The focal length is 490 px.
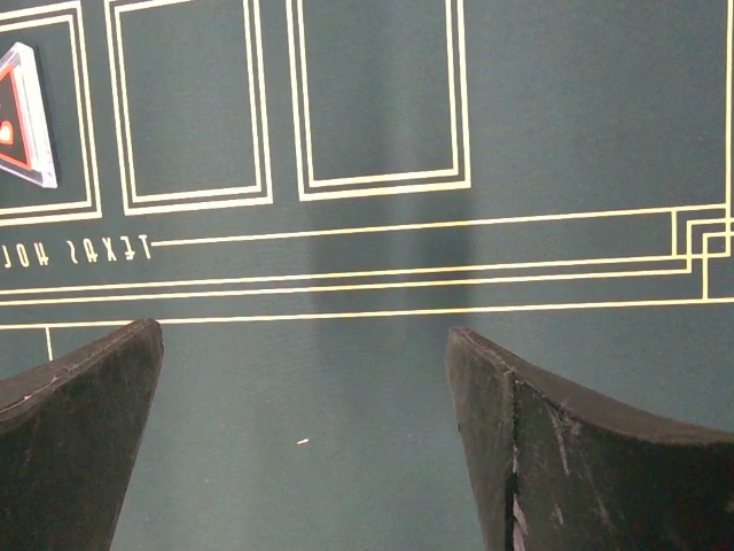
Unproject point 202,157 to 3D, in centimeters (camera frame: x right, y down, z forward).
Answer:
(-8.0, -5.7, 23.3)

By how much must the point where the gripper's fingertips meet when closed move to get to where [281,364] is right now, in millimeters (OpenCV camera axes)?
(-22, 27, 93)

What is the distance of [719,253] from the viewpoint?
22.0 centimetres

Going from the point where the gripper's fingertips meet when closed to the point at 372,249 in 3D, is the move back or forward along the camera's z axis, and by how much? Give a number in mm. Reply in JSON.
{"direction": "forward", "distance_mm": 83}

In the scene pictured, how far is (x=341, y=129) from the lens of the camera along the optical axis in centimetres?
22.6

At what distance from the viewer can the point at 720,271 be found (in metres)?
0.220

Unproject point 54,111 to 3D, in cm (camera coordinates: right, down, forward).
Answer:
(-16.0, -8.4, 23.7)

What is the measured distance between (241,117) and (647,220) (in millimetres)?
187

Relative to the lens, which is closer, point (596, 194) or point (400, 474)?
point (596, 194)

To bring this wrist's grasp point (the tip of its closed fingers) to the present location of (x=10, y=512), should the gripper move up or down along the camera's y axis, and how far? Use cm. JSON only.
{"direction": "down", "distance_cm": 2.1}

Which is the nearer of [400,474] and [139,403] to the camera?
[139,403]

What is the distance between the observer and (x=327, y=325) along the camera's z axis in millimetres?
237

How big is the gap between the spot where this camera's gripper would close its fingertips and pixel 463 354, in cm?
4.8

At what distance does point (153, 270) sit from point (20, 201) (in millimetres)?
84

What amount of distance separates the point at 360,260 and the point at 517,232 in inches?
2.80

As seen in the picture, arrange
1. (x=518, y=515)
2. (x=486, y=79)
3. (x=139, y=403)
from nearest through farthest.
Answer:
(x=518, y=515)
(x=139, y=403)
(x=486, y=79)

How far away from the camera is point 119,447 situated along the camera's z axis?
4.48 inches

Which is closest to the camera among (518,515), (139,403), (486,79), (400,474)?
(518,515)

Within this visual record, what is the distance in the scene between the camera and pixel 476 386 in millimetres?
121

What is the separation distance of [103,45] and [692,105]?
268 mm

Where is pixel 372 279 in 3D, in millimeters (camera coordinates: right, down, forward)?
(2, 2, 233)

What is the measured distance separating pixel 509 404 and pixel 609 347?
0.492ft

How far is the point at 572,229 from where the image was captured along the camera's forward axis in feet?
0.732

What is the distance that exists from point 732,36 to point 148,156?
0.849 ft

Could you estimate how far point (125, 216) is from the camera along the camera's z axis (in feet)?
0.786

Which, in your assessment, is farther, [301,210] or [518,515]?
[301,210]

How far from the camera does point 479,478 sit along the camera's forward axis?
11.9 cm
